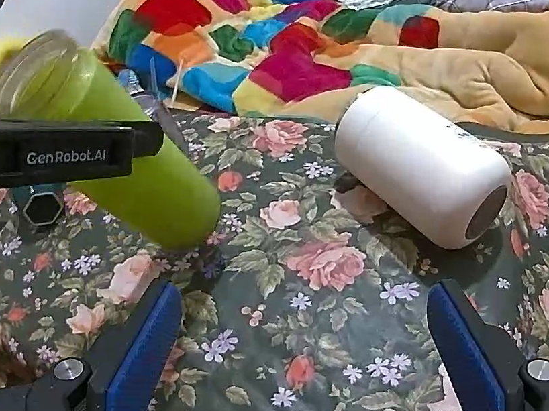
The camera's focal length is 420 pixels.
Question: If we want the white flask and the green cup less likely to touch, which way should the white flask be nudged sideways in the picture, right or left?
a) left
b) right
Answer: b

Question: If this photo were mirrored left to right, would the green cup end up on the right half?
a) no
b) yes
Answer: b

